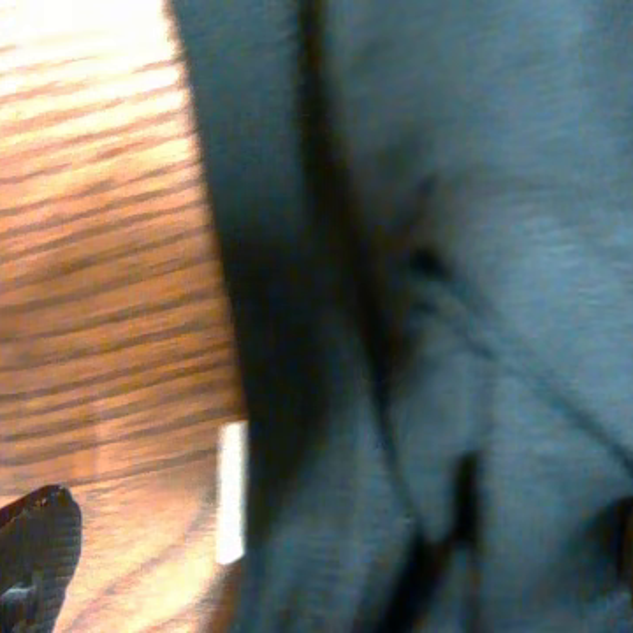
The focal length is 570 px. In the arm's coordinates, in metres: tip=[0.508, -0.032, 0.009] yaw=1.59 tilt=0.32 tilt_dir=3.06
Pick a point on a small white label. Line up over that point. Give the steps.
Small white label: at (234, 431)
Where the gripper would land: (348, 487)
Error right in the picture ~ -0.022 m
Error up in the picture ~ 0.010 m
Picture right, in the arm's axes = (cos(yaw), sin(yaw)) = (cos(1.59), sin(1.59)) = (-0.019, 1.000)
Picture up, in the arm's axes = (-sin(yaw), cos(yaw)) = (-1.000, -0.019)
Move = error right * picture right + error up * picture up = -0.022 * (-0.019, 1.000) + 0.010 * (-1.000, -0.019) = (-0.010, -0.022) m
New position = tip + move = (0.508, -0.032) + (-0.010, -0.022) = (0.498, -0.054) m
Length of the move = sqrt((-0.010)**2 + (-0.022)**2) = 0.024 m
Lined up already (within 0.02 m)? 0.024 >= 0.02, so no
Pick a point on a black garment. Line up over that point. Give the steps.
Black garment: at (567, 199)
Where the gripper would land: (348, 487)
Error right in the picture ~ 0.039 m
Error up in the picture ~ 0.054 m
Picture right, in the arm's axes = (cos(yaw), sin(yaw)) = (cos(1.59), sin(1.59)) = (-0.019, 1.000)
Picture up, in the arm's axes = (-sin(yaw), cos(yaw)) = (-1.000, -0.019)
Move = error right * picture right + error up * picture up = 0.039 * (-0.019, 1.000) + 0.054 * (-1.000, -0.019) = (-0.055, 0.038) m
New position = tip + move = (0.508, -0.032) + (-0.055, 0.038) = (0.453, 0.006) m
Length of the move = sqrt((-0.055)**2 + 0.038**2) = 0.067 m
Lined up already (within 0.02 m)? 0.067 >= 0.02, so no
